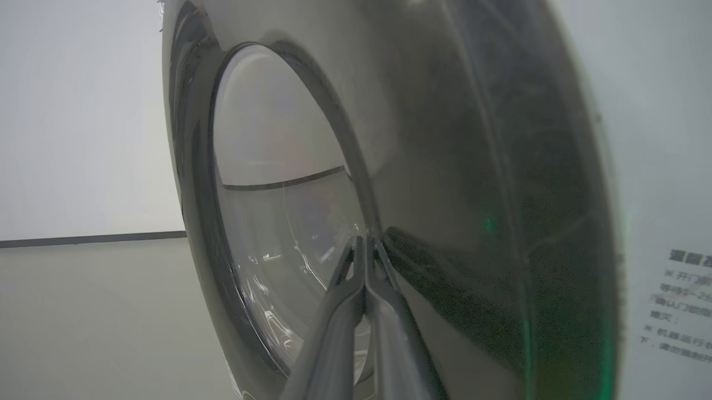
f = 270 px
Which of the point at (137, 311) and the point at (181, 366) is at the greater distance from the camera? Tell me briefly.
The point at (137, 311).
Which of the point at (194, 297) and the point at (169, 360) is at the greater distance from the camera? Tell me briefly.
The point at (194, 297).
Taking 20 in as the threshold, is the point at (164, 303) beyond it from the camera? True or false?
True
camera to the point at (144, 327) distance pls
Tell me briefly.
The depth is 28.4 in.
